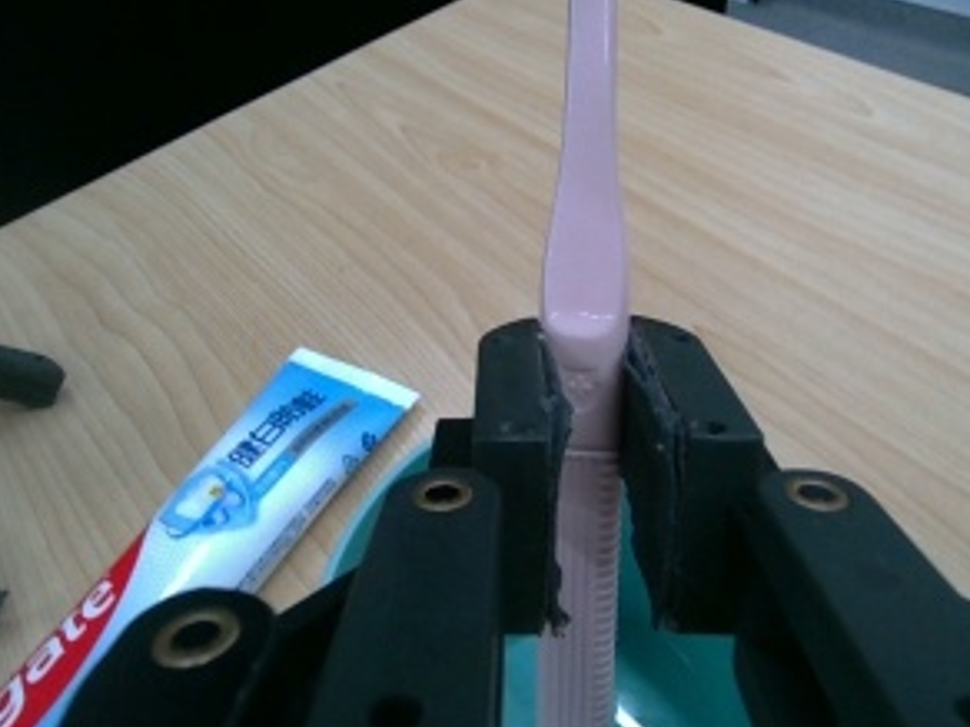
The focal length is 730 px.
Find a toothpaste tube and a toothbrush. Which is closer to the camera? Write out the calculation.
Toothpaste tube: at (230, 522), depth ~ 22.7 cm
Toothbrush: at (566, 310), depth ~ 9.2 cm
Comparison: 9.2 < 22.7
Closer to the camera: toothbrush
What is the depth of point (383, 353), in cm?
29.9
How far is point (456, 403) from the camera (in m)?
0.277
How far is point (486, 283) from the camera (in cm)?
31.8
